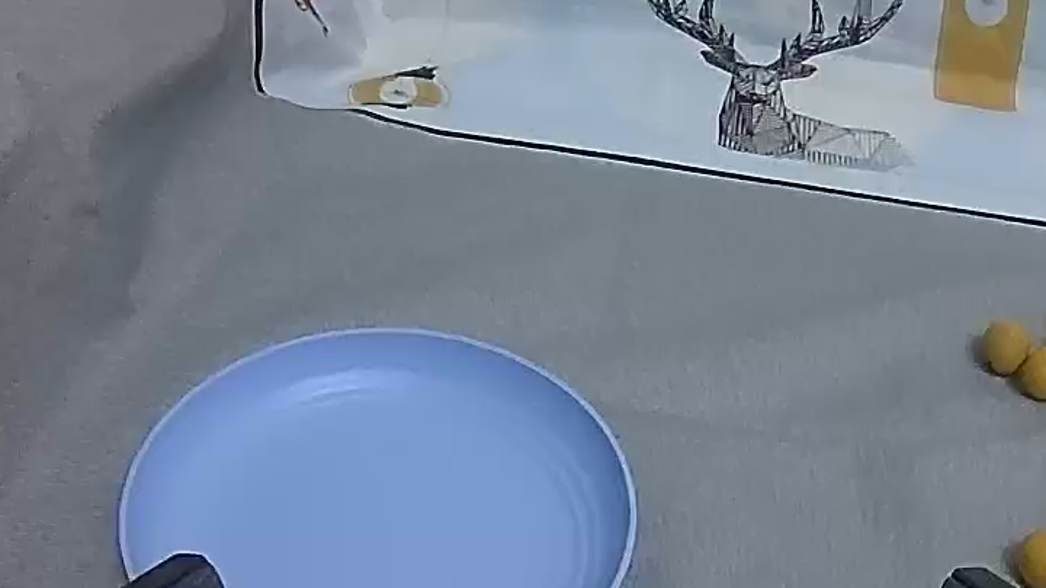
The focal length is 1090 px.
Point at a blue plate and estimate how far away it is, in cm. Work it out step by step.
Pixel: (417, 517)
Endpoints: (119, 526), (635, 526)
Span in the image = 635 - 119 = 516 px
Physical span ≈ 19.2 cm
Depth = focal length × physical span / span in the image = 1090 × 19.2 / 516 = 40.6 cm
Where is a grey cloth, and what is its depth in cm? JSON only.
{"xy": [119, 222], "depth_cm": 48.9}
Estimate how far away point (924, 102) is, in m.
0.697
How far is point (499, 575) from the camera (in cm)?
39.1
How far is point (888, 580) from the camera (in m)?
0.406
